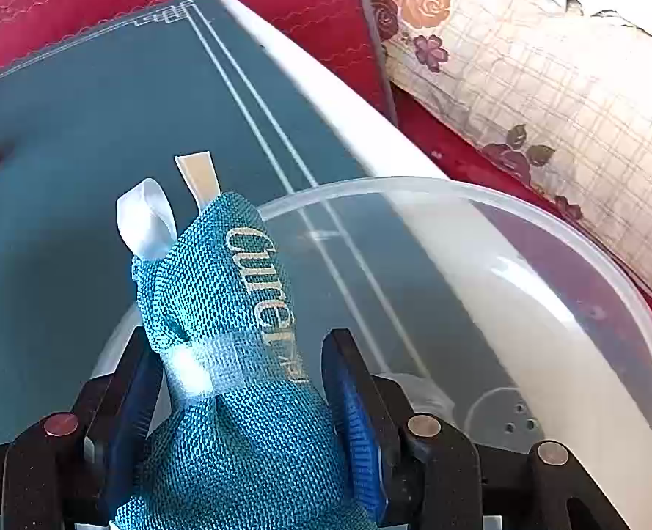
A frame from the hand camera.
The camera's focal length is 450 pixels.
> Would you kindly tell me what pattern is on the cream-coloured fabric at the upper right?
Flowers and leaves over grid lines
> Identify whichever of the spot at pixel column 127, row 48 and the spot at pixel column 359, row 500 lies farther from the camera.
The spot at pixel column 127, row 48.
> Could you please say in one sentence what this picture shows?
The picture shows a black and blue gripper holding a teal fabric pouch over or near a clear round plastic container.
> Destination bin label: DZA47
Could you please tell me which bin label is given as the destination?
DZA47
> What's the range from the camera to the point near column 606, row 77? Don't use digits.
Sixty-six centimetres.
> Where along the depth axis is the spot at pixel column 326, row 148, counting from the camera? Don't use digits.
Thirty centimetres.
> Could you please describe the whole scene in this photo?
A black gripper with blue inner pads holds a teal woven fabric pouch with pale lettering and a strip of clear tape around it. Behind it is a round, clear plastic container on a surface with dark green and white areas. Red fabric and a cream floral cloth are visible toward the top.
